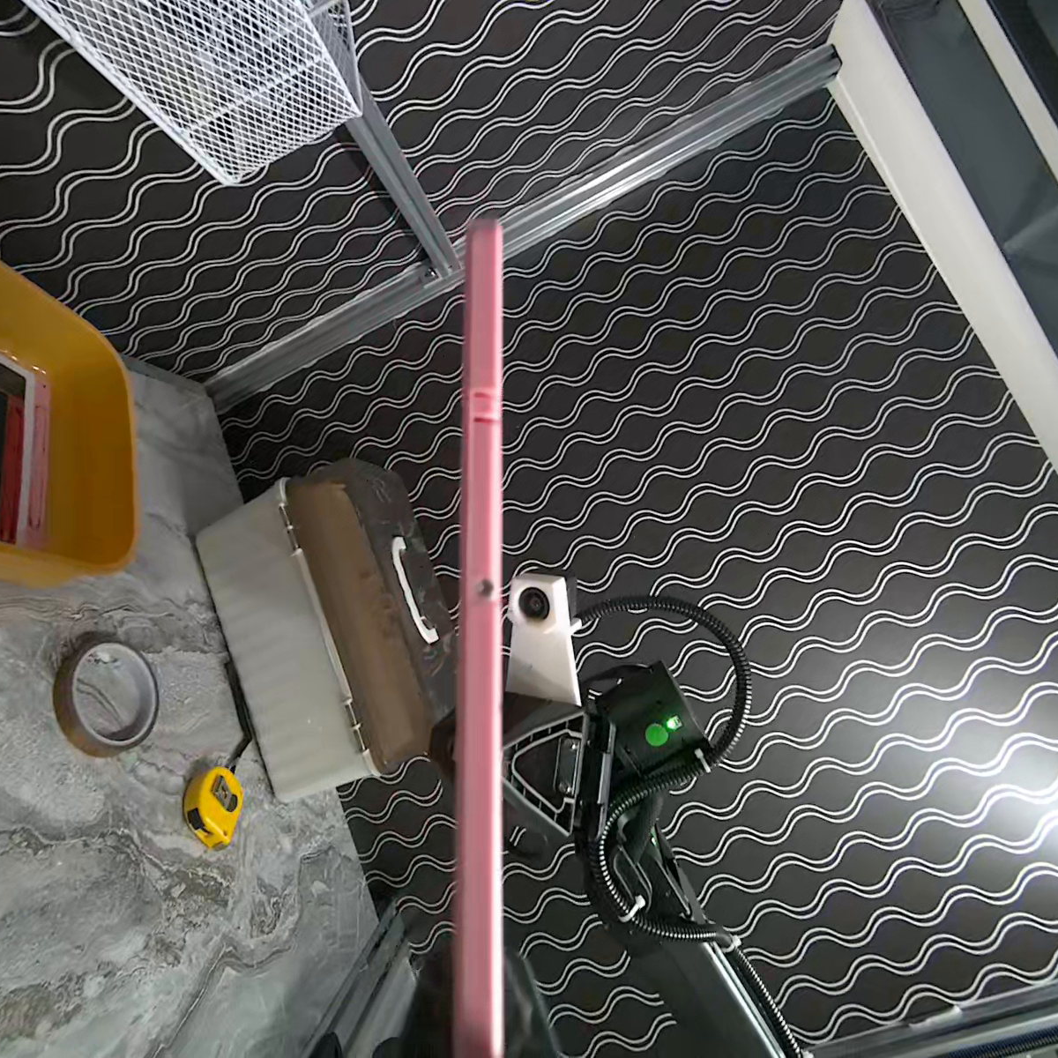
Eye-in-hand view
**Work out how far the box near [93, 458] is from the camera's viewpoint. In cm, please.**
52

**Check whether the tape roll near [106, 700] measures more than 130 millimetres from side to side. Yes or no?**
no

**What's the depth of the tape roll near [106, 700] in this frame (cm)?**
48

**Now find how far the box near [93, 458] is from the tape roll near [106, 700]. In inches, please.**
8

